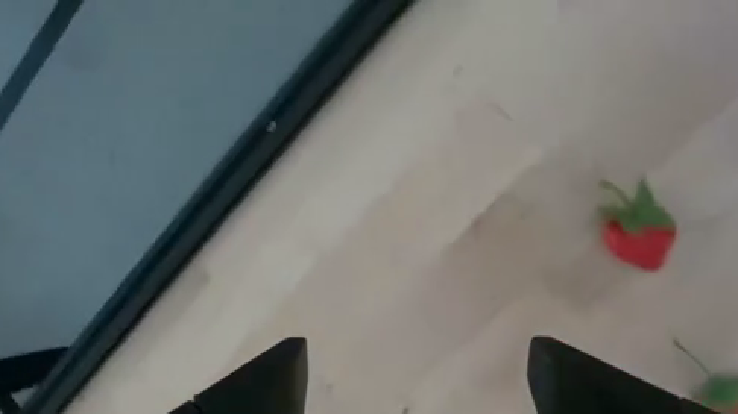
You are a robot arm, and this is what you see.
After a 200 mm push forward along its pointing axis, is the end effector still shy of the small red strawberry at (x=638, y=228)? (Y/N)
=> N
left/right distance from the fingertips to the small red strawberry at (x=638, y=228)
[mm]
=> For the small red strawberry at (x=638, y=228): 114 mm to the right.
